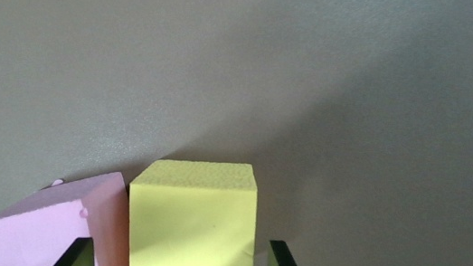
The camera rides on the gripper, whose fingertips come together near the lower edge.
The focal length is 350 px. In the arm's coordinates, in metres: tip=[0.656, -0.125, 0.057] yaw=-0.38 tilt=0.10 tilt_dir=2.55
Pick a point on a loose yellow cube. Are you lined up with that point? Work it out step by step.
Loose yellow cube: pixel (192, 237)
Going straight down, the gripper lands at: (181, 260)
Error right in the image ≈ 0.005 m
Error up in the image ≈ 0.012 m
Image right, in the arm's axes = (cos(yaw), sin(yaw)) = (cos(-0.38), sin(-0.38)) = (0.929, -0.371)
Image up, in the arm's axes = (-sin(yaw), cos(yaw)) = (0.371, 0.929)
Move = error right × image right + error up × image up = 0.005 × (0.929, -0.371) + 0.012 × (0.371, 0.929) = (0.009, 0.009) m
Target = tip + move = (0.656, -0.125) + (0.009, 0.009) = (0.665, -0.116) m
Length of the move = √(0.009² + 0.009²) = 0.013 m
Lined up (within 0.02 m)? 0.013 < 0.02, so yes
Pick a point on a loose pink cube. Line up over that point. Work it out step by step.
Loose pink cube: pixel (54, 239)
Going straight down, the gripper lands at: (181, 260)
Error right in the image ≈ -0.063 m
Error up in the image ≈ 0.009 m
Image right, in the arm's axes = (cos(yaw), sin(yaw)) = (cos(-0.38), sin(-0.38)) = (0.929, -0.371)
Image up, in the arm's axes = (-sin(yaw), cos(yaw)) = (0.371, 0.929)
Move = error right × image right + error up × image up = -0.063 × (0.929, -0.371) + 0.009 × (0.371, 0.929) = (-0.055, 0.032) m
Target = tip + move = (0.656, -0.125) + (-0.055, 0.032) = (0.601, -0.093) m
Length of the move = √((-0.055)² + 0.032²) = 0.064 m
Lined up before the move (within 0.02 m)? 0.064 ≥ 0.02, so no
